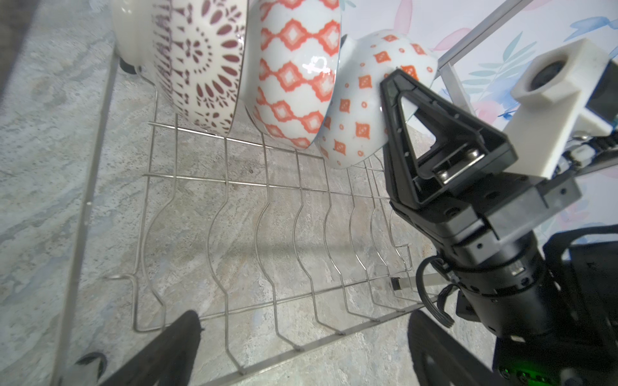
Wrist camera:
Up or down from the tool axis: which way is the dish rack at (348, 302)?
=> The gripper should go down.
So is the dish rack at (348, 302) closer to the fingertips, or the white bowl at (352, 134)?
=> My pick is the white bowl.
